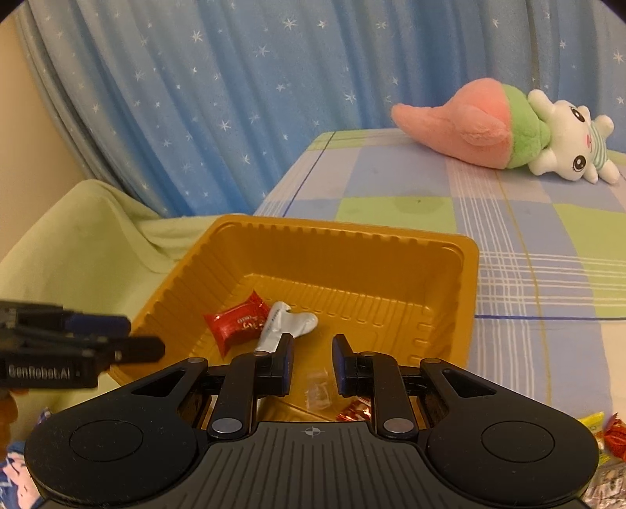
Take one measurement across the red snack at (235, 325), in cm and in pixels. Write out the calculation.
True size ≈ 5.9 cm
Edge pixels: (213, 336), (269, 309)
Apparent size = √((269 − 213)² + (336 − 309)²) = 62 px
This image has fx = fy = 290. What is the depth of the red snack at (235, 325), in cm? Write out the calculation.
Distance = focal length × true size / apparent size = 290 × 5.9 / 62 = 27.6 cm
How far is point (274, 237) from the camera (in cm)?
29.6
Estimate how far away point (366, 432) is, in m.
0.055
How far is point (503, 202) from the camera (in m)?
0.310
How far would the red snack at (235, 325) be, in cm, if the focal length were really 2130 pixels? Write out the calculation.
Distance = focal length × true size / apparent size = 2130 × 5.9 / 62 = 202.7 cm
